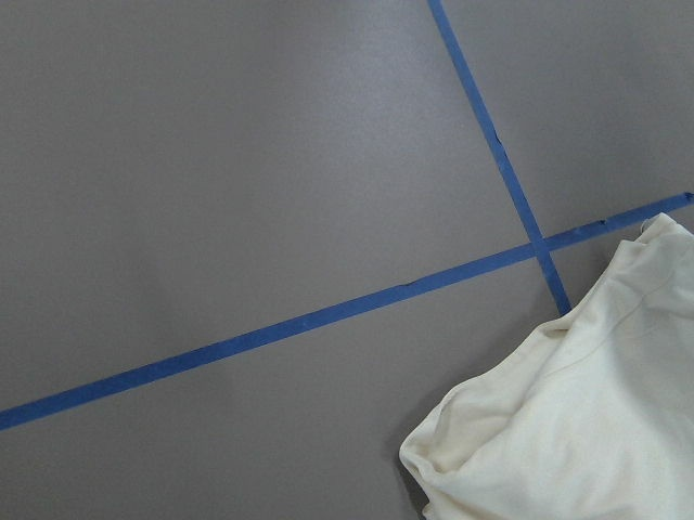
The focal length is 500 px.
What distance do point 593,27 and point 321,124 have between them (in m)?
0.23

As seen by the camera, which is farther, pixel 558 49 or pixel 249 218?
pixel 558 49

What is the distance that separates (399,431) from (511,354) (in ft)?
0.29

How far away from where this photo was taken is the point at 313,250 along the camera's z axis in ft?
1.05

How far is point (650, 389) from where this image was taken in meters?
0.32

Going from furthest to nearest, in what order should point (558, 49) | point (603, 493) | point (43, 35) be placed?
point (558, 49), point (43, 35), point (603, 493)

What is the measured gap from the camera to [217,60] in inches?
13.39

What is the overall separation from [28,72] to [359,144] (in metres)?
0.22

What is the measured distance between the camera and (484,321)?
326 mm

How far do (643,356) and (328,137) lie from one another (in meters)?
0.25

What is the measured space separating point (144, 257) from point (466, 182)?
0.703ft

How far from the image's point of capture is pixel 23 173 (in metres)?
0.31

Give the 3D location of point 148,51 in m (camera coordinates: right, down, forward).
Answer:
(-0.133, -0.141, 0.335)

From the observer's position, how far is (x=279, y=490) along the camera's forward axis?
0.29 metres

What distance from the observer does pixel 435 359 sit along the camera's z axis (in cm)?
31.6

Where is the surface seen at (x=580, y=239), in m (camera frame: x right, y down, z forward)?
(0.161, -0.016, 0.348)

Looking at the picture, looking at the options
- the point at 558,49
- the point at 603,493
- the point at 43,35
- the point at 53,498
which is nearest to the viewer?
the point at 53,498

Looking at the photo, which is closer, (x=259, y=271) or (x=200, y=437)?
(x=200, y=437)

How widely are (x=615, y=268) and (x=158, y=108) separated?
32.0cm

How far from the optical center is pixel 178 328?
0.30 m

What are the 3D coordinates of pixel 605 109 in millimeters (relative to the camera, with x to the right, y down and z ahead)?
(191, -114, 373)

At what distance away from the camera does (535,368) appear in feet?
1.04

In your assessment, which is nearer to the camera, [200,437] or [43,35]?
[200,437]
